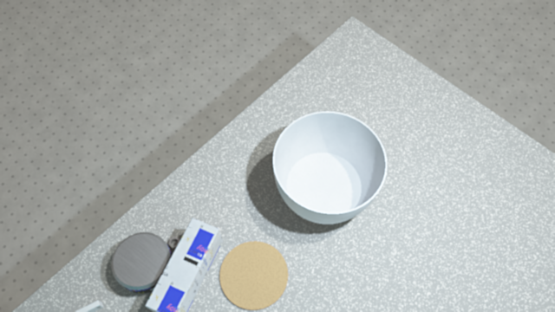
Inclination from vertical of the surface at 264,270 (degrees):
90
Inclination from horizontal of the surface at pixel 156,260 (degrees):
0
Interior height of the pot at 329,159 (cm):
9.6
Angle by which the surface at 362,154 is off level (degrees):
74
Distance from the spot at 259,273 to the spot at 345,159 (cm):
23.4
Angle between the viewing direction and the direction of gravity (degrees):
27
